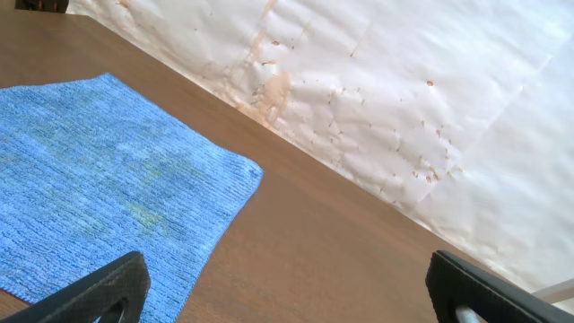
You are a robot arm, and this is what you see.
The blue cloth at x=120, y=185 lies to the gripper's left.
The blue cloth appears at a camera distance of 31.1 cm.
